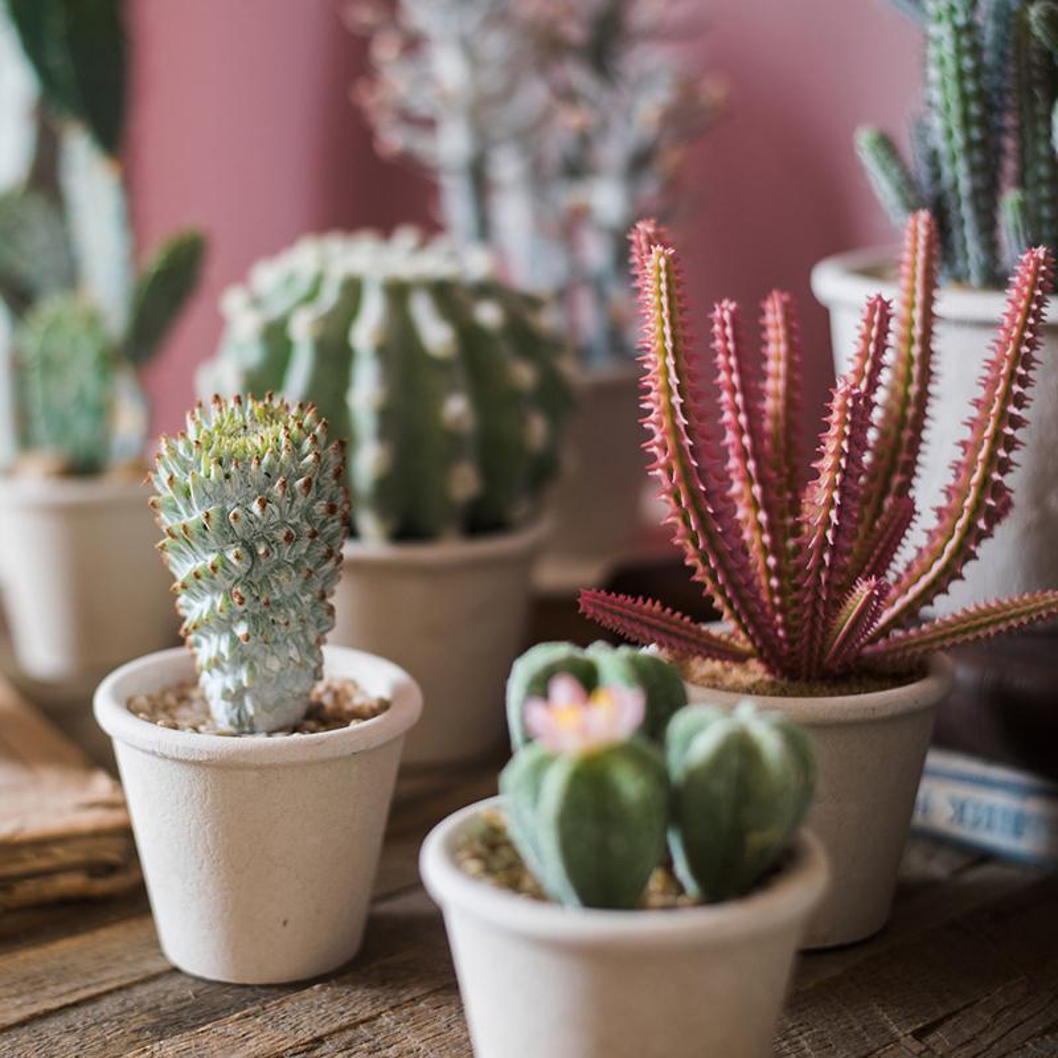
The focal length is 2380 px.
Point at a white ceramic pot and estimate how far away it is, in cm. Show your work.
Pixel: (257, 824)
Endpoints: (183, 650), (270, 983)
Span in the image = sqrt((270 - 183)^2 + (983 - 650)^2) = 344 px
Physical span ≈ 8.8 cm
Distance from the camera = focal length * physical span / span in the image = 2380 * 8.8 / 344 = 60.9 cm
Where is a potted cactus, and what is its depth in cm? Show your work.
Pixel: (254, 708)
Endpoints: (250, 402), (262, 981)
Span in the image = sqrt((262 - 250)^2 + (981 - 402)^2) = 579 px
Physical span ≈ 14.6 cm
Distance from the camera = focal length * physical span / span in the image = 2380 * 14.6 / 579 = 60.0 cm
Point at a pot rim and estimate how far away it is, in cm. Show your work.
Pixel: (610, 922)
Endpoints: (427, 886), (808, 910)
Span in the image = sqrt((808 - 427)^2 + (910 - 886)^2) = 382 px
Physical span ≈ 8.0 cm
Distance from the camera = focal length * physical span / span in the image = 2380 * 8.0 / 382 = 49.8 cm
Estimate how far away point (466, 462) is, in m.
0.765
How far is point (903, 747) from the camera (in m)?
0.614
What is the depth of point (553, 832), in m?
0.502
